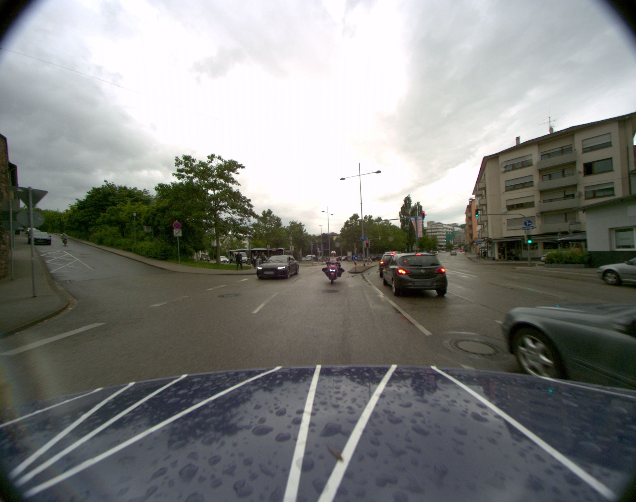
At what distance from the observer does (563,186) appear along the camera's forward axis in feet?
94.2

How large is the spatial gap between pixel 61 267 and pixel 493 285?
2662 centimetres

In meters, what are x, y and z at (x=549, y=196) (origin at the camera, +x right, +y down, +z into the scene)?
(30.96, -7.61, 30.10)

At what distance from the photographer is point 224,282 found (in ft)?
42.4

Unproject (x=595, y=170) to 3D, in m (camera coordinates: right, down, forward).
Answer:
(37.59, -11.35, 30.44)

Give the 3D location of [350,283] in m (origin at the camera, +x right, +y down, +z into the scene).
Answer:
(1.69, 1.65, 12.21)

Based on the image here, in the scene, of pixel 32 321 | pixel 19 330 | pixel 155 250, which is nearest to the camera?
pixel 19 330

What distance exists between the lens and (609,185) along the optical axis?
85.3ft

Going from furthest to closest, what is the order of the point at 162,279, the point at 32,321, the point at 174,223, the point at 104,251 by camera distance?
the point at 104,251 > the point at 174,223 > the point at 162,279 > the point at 32,321

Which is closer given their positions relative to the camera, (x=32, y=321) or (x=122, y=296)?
(x=32, y=321)

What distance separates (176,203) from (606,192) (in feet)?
158

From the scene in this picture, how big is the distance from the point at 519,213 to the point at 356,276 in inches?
1253

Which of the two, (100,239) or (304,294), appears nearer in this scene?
(304,294)

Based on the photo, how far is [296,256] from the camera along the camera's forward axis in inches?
2495

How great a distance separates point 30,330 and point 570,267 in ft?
90.3

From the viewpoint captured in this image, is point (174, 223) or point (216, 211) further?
point (216, 211)

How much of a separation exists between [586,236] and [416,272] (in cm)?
1763

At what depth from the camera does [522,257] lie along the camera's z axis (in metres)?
32.7

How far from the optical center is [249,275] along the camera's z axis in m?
16.8

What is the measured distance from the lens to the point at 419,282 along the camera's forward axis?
718cm

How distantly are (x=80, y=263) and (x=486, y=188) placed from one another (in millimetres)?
53103

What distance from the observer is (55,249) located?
25854 millimetres

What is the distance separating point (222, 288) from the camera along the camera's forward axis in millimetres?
10501
